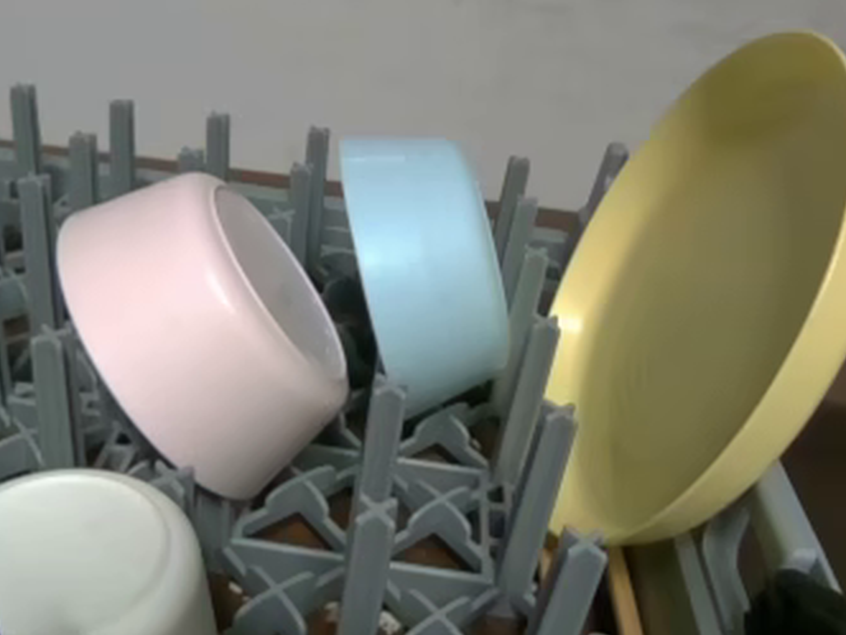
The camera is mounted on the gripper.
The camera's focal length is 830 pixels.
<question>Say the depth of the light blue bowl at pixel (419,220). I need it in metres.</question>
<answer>0.29 m.</answer>
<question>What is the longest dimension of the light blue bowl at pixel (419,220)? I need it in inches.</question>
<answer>4 in.</answer>
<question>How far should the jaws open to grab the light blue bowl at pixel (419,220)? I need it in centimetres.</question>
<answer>5 cm.</answer>
